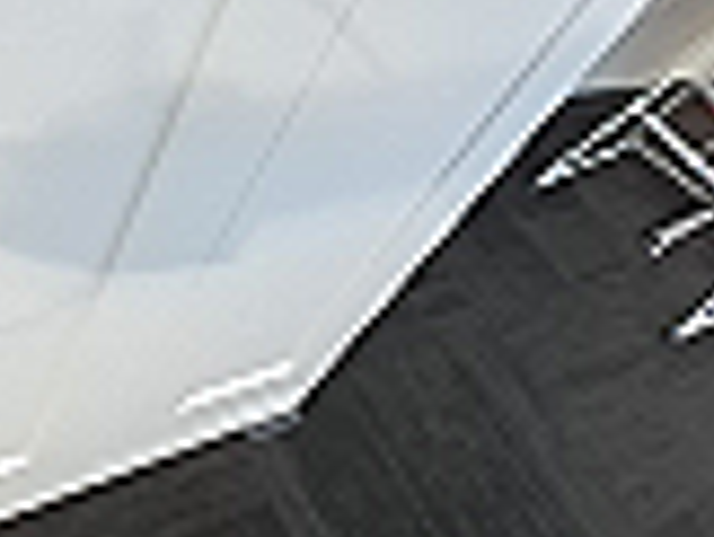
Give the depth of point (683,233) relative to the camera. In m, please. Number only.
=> 2.25
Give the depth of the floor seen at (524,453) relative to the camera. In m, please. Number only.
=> 1.49
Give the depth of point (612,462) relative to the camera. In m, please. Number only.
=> 1.58
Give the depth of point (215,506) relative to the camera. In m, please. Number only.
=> 1.13
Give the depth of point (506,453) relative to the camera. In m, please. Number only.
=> 1.47
